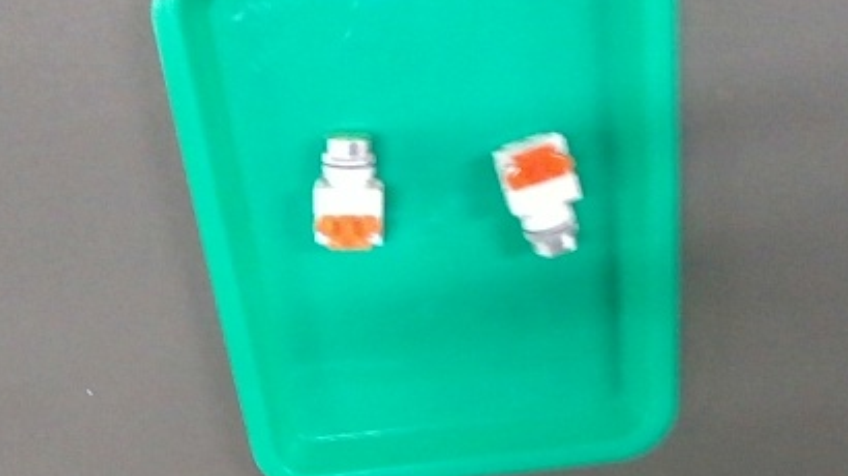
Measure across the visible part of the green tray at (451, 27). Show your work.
Actual size ≈ 26.5 cm
Edges: (200, 234), (678, 154)
Size in pixels = √((678 - 200)² + (234 - 154)²) = 485 px
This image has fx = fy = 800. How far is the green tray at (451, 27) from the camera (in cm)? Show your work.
Depth = focal length · actual size / size in pixels = 800 · 26.5 / 485 = 43.7 cm
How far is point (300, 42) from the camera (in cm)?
44.2
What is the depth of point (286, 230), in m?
0.48
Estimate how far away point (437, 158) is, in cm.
46.5
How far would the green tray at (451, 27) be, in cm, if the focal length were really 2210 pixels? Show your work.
Depth = focal length · actual size / size in pixels = 2210 · 26.5 / 485 = 120.8 cm
